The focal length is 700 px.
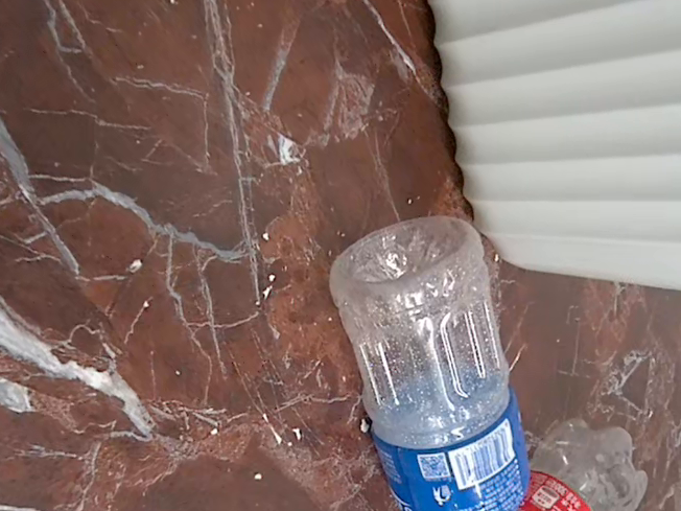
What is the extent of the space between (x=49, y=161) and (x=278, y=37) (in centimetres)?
10.4

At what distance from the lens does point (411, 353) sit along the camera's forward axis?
27.4cm

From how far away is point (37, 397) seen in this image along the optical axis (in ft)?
0.710

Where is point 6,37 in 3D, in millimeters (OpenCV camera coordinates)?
(-99, -58, 213)

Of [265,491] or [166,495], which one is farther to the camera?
[265,491]

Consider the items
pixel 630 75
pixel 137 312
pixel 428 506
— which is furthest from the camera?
pixel 428 506

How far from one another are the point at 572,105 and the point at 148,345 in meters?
0.186

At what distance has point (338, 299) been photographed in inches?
11.32

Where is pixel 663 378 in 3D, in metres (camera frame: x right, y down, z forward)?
(0.257, 0.097, 0.574)

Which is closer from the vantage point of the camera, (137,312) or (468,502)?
(137,312)

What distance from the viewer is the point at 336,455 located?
31.4cm

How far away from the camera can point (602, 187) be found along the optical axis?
298 millimetres

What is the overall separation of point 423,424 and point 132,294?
0.414ft

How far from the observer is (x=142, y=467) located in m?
0.244

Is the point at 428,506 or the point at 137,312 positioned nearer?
the point at 137,312

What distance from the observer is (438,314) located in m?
0.268

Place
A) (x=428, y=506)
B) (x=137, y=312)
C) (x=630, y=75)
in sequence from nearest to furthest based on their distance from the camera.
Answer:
1. (x=137, y=312)
2. (x=630, y=75)
3. (x=428, y=506)

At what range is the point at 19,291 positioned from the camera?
21.3 cm

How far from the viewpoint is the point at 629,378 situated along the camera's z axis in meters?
0.527

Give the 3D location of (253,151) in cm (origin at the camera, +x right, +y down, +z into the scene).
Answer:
(-3.4, -3.5, 27.6)

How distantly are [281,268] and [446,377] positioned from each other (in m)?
0.078

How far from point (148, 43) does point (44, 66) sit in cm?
3.8

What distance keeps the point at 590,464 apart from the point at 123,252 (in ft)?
0.929
